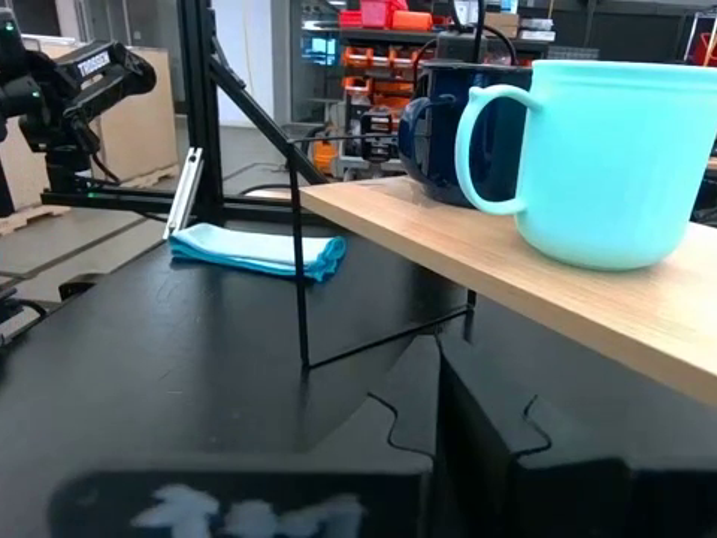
**When the dark navy mug at [426, 148] is moved over to the handle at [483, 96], does it end up farther from the camera or closer to it?**
closer

**Going by the image alone, is the turquoise mug at [622, 120] on the right or the left of the handle?**
right

**Camera-relative depth: does the turquoise mug at [622, 120] move closer or farther to get to the dark navy mug at [426, 148]?**
farther

